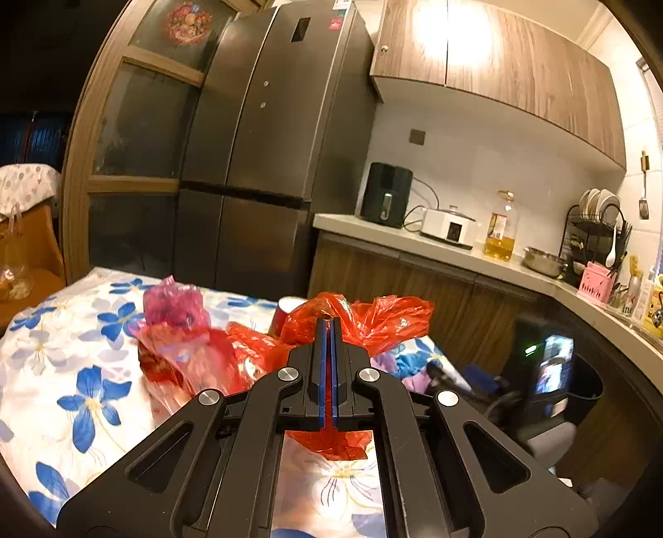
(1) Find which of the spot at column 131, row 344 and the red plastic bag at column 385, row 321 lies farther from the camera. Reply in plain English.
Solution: For the spot at column 131, row 344 versus the red plastic bag at column 385, row 321, the deeper object is the spot at column 131, row 344.
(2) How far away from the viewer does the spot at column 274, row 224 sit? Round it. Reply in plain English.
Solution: In camera coordinates, the spot at column 274, row 224 has a depth of 87 cm.
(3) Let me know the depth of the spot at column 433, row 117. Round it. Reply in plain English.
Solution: The camera is separated from the spot at column 433, row 117 by 119 cm.
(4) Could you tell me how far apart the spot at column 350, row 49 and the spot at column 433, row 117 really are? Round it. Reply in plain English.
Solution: The Euclidean distance from the spot at column 350, row 49 to the spot at column 433, row 117 measures 69 cm.
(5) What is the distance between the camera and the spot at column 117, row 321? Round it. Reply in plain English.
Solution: The distance between the lens and the spot at column 117, row 321 is 26 cm.
